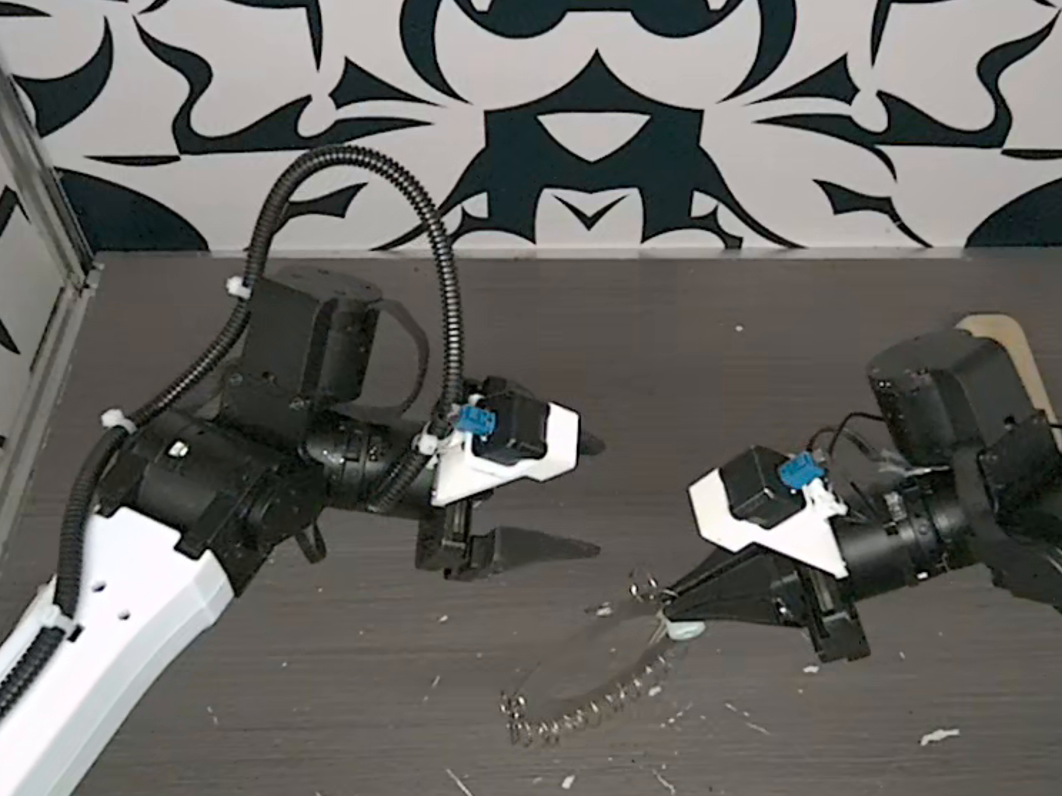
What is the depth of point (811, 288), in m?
1.246
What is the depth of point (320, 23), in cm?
104.9
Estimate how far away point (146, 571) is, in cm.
47.6
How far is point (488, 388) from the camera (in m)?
0.618
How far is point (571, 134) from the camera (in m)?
1.159
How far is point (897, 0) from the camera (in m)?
1.042
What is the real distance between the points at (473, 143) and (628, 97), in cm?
17.3
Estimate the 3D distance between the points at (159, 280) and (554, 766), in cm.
71.4
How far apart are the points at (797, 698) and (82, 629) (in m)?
0.631
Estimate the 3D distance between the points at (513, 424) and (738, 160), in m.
0.741
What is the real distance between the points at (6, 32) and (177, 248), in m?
0.301
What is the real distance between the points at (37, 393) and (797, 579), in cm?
92.0
